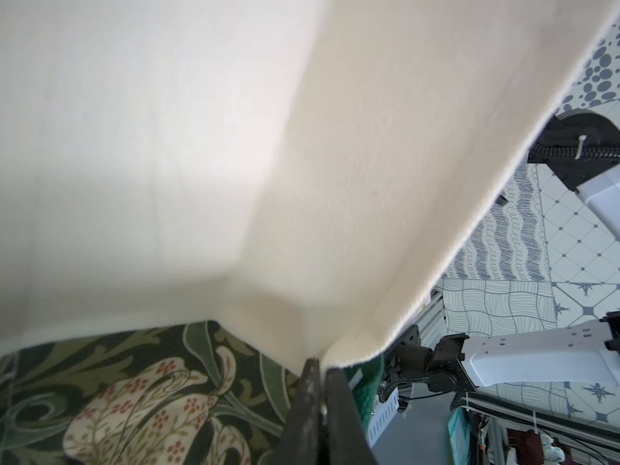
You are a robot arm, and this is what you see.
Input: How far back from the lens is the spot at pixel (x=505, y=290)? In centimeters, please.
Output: 66.0 cm.
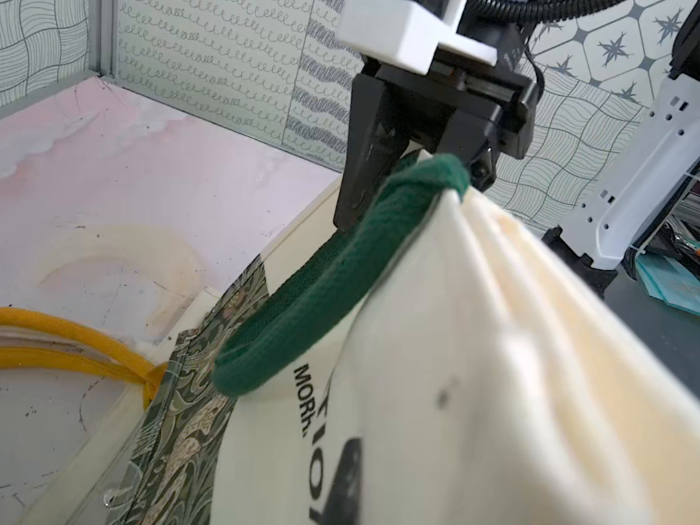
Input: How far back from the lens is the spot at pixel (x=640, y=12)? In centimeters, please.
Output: 61.0 cm.
